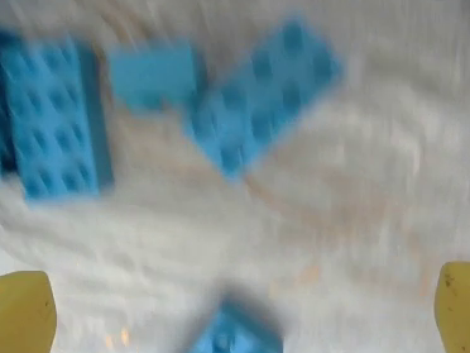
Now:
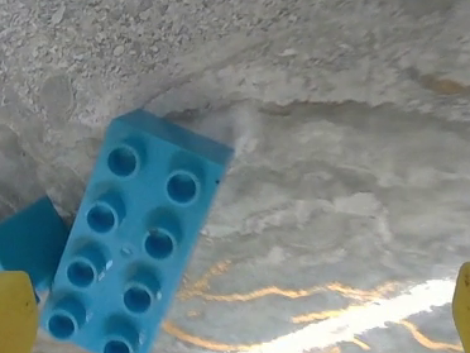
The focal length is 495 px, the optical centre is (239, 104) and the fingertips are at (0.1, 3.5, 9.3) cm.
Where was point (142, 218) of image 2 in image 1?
[281, 81]
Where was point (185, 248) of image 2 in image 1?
[291, 118]
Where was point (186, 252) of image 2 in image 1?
[289, 122]
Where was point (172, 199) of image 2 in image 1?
[304, 78]
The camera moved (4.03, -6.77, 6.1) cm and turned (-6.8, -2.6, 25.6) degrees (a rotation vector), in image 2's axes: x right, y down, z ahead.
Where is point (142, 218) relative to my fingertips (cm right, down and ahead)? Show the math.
Same point in image 1: (281, 81)
Lens distortion: small
Without the rotation = (281, 81) rotated by (6.8, 2.6, -25.6) degrees = (276, 2)
Parallax in y = 2 - 218 = -216 px
Pixels from centre = 2 - 104 = -102 px
Depth = (focal length * move down - pixels from centre * move ahead) / parallax = (495 * (-6.77) - (-102) * 6.1) / (-216) = (-3351.15 - (-622.2)) / (-216) = -2728.95 / (-216) = 12.6 cm
Right of the camera = (x - centre x) * depth / focal length = (142 - 239) * 12.6 / 495 = -2.5 cm
Down from the camera = (y - centre y) * depth / focal length = (218 - 104) * 12.6 / 495 = 2.9 cm
Offset = (right, down, depth) - fingertips = (-2.5, 2.9, 12.6) - (0.1, 3.5, 9.3) = (-2.6, -0.6, 3.3) cm
Would the fingertips close on that exact spot? no
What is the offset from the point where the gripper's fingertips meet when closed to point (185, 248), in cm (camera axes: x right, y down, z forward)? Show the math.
Same point in image 1: (291, 118)
Lens distortion: small
Without the rotation = (291, 118) rotated by (6.8, 2.6, -25.6) degrees = (301, 32)
Parallax in y = 32 - 248 = -216 px
Pixels from centre = 32 - 104 = -72 px
Depth = (focal length * move down - pixels from centre * move ahead) / parallax = (495 * (-6.77) - (-72) * 6.1) / (-216) = (-3351.15 - (-439.2)) / (-216) = -2911.95 / (-216) = 13.5 cm
Right of the camera = (x - centre x) * depth / focal length = (185 - 239) * 13.5 / 495 = -1.5 cm
Down from the camera = (y - centre y) * depth / focal length = (248 - 104) * 13.5 / 495 = 3.9 cm
Offset = (right, down, depth) - fingertips = (-1.5, 3.9, 13.5) - (0.1, 3.5, 9.3) = (-1.6, 0.4, 4.2) cm
Would the fingertips close on that exact spot? no
